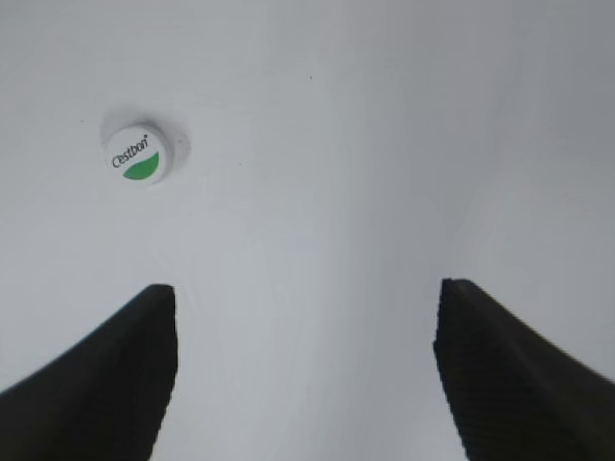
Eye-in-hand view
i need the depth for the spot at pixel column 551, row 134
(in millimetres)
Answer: Around 249 mm.
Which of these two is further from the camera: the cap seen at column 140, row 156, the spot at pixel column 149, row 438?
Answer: the cap seen at column 140, row 156
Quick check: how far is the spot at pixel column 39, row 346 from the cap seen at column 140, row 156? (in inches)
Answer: Roughly 4.9 in in a straight line.
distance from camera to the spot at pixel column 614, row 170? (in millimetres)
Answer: It's 254 mm away.
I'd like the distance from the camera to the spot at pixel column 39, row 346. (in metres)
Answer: Close to 0.284 m.
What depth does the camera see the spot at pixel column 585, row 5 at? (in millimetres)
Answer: 234 mm, roughly.
